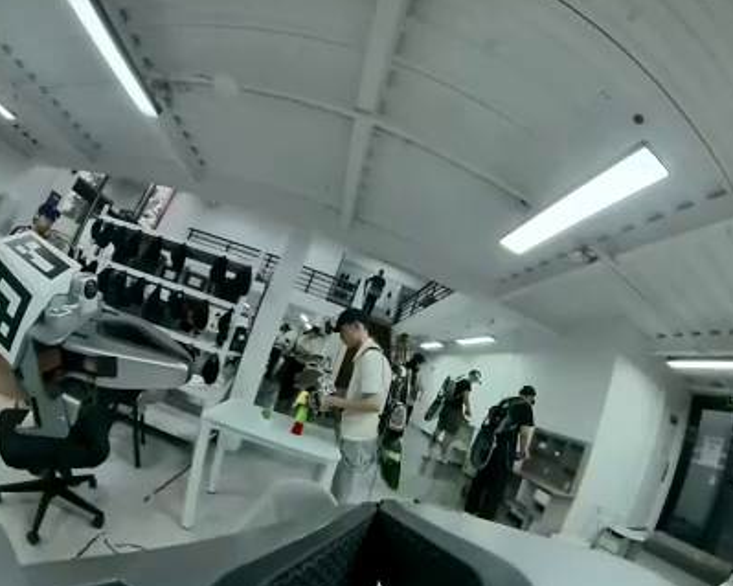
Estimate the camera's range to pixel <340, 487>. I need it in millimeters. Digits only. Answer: 1379
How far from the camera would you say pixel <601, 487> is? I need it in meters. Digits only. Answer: 1.965
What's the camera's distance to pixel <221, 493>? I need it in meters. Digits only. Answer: 1.635
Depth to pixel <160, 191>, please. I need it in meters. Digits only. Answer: 7.836
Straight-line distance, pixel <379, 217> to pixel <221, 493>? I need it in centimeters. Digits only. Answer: 295.6
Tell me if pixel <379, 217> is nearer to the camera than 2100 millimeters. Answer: No.
